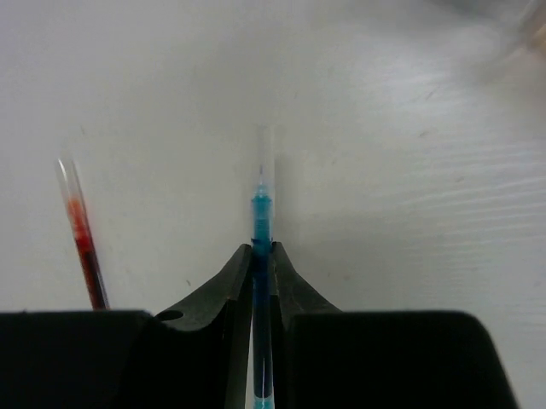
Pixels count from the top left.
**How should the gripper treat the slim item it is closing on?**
Grip it gently but firmly around its barrel so that it doesn't slip or crack.

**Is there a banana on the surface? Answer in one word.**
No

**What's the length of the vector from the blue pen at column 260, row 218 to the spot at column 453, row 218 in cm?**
Around 10.3 cm, point to point.

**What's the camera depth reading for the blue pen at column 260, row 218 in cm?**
I'd say 20.0 cm.

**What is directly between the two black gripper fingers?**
A thin blue object that looks like a pen is between the gripper fingers.

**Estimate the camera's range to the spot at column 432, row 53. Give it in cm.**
The camera is 16.5 cm from the spot at column 432, row 53.

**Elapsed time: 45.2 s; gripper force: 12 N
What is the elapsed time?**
45.2 s

